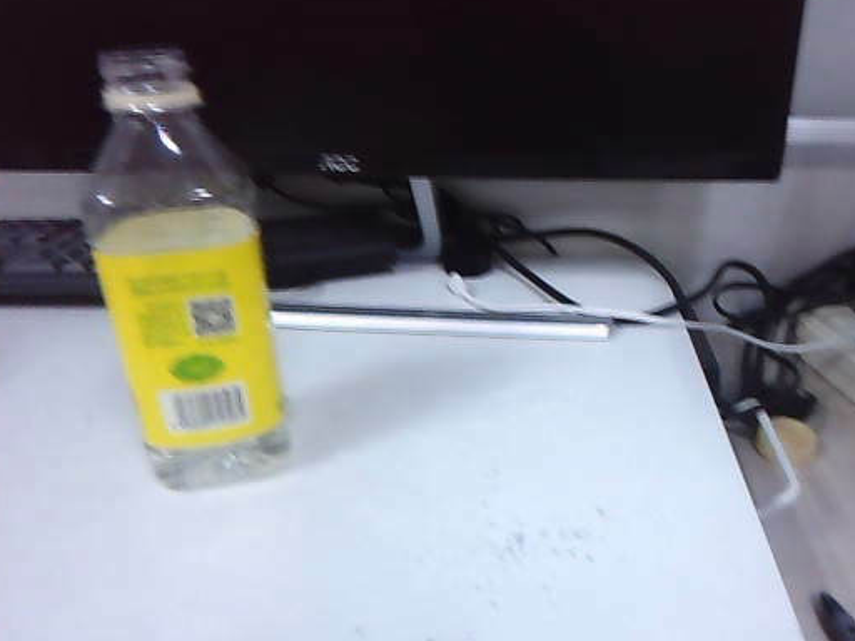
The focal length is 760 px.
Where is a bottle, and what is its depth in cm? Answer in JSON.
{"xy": [179, 281], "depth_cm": 28.2}
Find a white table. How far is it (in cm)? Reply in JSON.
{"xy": [533, 514], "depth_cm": 30.8}
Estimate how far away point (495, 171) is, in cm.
46.9
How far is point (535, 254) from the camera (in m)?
0.592
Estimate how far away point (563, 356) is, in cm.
44.1
